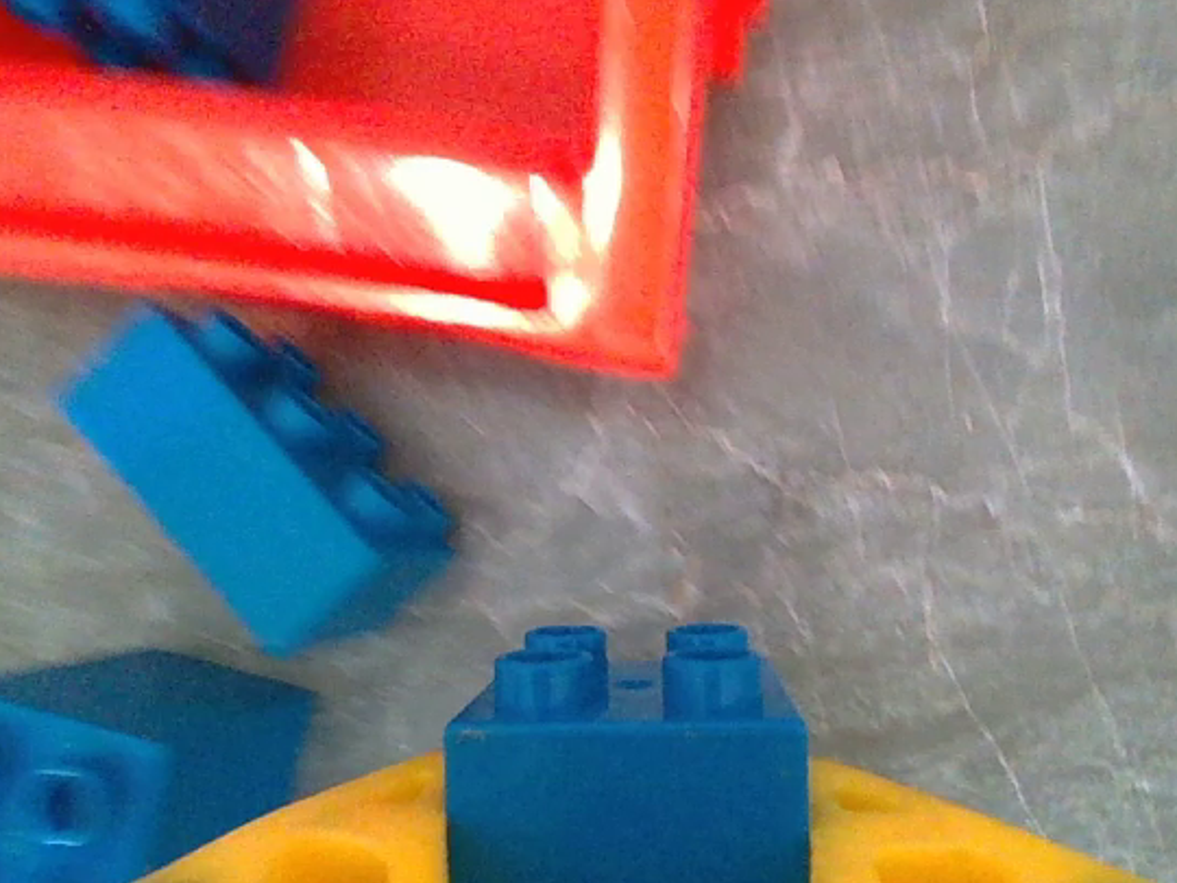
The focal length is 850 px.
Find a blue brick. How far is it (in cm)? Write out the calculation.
Position in the image: (626, 801)
Edges: (448, 820), (807, 815)
Apparent span = sqrt((807 - 448)**2 + (820 - 815)**2) = 359 px
Physical span ~ 3.1 cm
Distance from the camera = focal length * physical span / apparent span = 850 * 3.1 / 359 = 7.3 cm
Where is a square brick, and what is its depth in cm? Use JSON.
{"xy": [66, 801], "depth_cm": 10.1}
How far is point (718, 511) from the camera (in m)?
0.14
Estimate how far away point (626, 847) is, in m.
0.07
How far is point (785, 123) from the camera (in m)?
0.14
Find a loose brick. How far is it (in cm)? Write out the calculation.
Position in the image: (256, 496)
Edges: (177, 544), (328, 406)
Apparent span = sqrt((328 - 177)**2 + (544 - 406)**2) = 205 px
Physical span ~ 2.7 cm
Distance from the camera = focal length * physical span / apparent span = 850 * 2.7 / 205 = 11.2 cm
